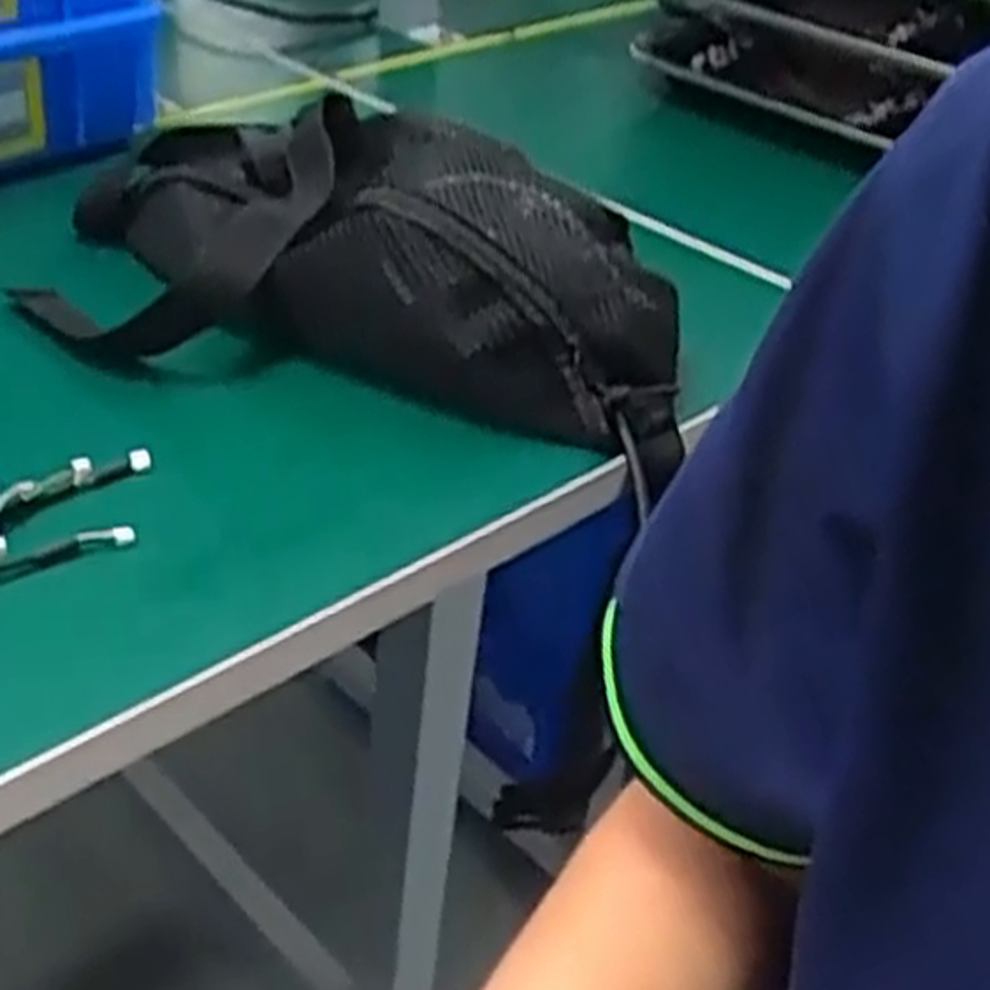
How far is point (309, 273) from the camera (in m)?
0.533
